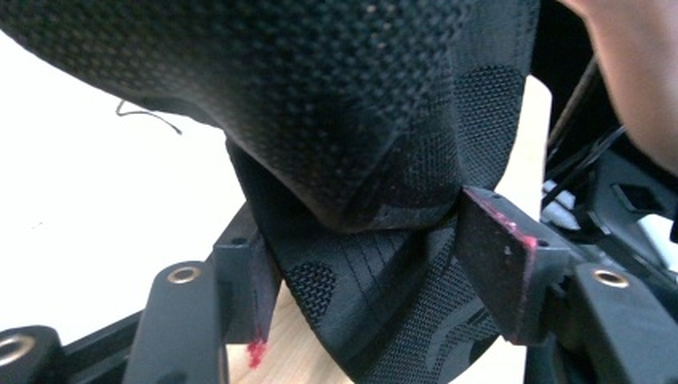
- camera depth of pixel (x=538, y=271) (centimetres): 6.9
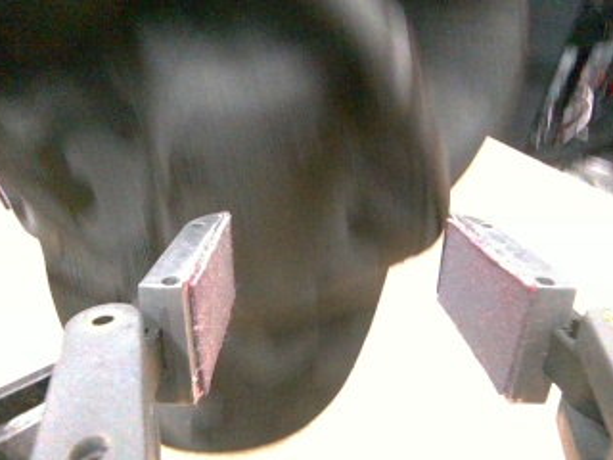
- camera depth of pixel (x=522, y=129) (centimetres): 157.0
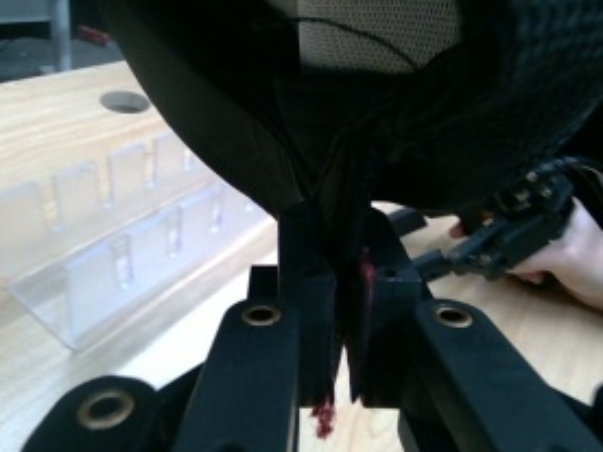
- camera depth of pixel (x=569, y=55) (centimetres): 6.2
